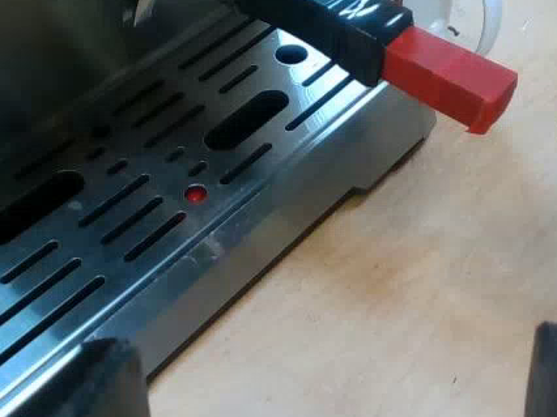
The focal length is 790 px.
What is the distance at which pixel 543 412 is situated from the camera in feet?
0.365

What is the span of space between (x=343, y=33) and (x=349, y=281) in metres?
0.162

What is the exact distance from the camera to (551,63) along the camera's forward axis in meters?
0.532

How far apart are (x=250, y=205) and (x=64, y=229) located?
0.086 metres

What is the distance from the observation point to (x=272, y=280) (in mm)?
417

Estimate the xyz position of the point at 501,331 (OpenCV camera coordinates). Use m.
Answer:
(0.112, 0.062, 0.393)

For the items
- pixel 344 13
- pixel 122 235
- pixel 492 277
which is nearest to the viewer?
pixel 344 13

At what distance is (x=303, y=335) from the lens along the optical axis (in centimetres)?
39.4

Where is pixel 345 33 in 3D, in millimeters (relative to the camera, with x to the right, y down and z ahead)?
(25, -64, 290)

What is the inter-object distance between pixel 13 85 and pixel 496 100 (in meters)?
0.239

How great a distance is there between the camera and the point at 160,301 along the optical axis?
347 mm

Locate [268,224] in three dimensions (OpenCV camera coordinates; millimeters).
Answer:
(-5, 8, 383)

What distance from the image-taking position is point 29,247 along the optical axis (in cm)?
36.3

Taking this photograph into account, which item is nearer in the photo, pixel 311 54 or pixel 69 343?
pixel 69 343

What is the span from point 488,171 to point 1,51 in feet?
0.894

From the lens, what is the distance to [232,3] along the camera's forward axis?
33.3 centimetres

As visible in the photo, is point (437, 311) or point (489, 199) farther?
point (489, 199)

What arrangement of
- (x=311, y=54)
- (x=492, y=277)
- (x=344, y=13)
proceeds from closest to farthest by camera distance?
(x=344, y=13)
(x=492, y=277)
(x=311, y=54)

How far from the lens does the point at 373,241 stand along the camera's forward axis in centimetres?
43.3

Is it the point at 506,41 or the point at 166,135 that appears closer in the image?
the point at 166,135

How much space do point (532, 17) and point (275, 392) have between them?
1.143 ft

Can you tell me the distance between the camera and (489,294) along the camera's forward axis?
408 mm

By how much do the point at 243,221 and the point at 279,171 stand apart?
34 millimetres
